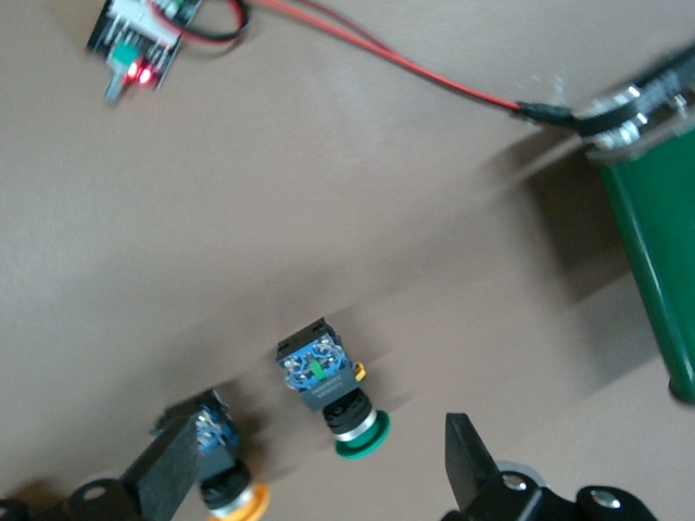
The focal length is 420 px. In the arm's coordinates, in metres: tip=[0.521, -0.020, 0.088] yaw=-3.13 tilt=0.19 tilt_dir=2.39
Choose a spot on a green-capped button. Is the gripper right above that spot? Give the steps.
Green-capped button: pixel (331, 391)
Spot straight below the gripper: (314, 350)
Gap right in the picture ≈ 0.009 m
Gap up in the picture ≈ -0.024 m
Picture right, in the arm's axes = (cos(yaw), sin(yaw)) = (cos(-3.13), sin(-3.13)) = (-1.000, -0.012)
Picture up, in the arm's axes = (-sin(yaw), cos(yaw)) = (0.012, -1.000)
Move = gap right × picture right + gap up × picture up = 0.009 × (-1.000, -0.012) + (-0.024) × (0.012, -1.000) = (-0.009, 0.024) m
Target = tip + move = (0.521, -0.020) + (-0.009, 0.024) = (0.512, 0.004) m
Distance to move = √((-0.009)² + 0.024²) = 0.026 m
Lined up (within 0.02 m)? 0.026 ≥ 0.02, so no
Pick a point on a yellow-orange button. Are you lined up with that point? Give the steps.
Yellow-orange button: pixel (228, 478)
Spot straight below the gripper: (314, 350)
Gap right in the picture ≈ -0.053 m
Gap up in the picture ≈ -0.077 m
Picture right, in the arm's axes = (cos(yaw), sin(yaw)) = (cos(-3.13), sin(-3.13)) = (-1.000, -0.012)
Picture up, in the arm's axes = (-sin(yaw), cos(yaw)) = (0.012, -1.000)
Move = gap right × picture right + gap up × picture up = -0.053 × (-1.000, -0.012) + (-0.077) × (0.012, -1.000) = (0.052, 0.078) m
Target = tip + move = (0.521, -0.020) + (0.052, 0.078) = (0.573, 0.058) m
Distance to move = √(0.052² + 0.078²) = 0.094 m
Lined up (within 0.02 m)? 0.094 ≥ 0.02, so no
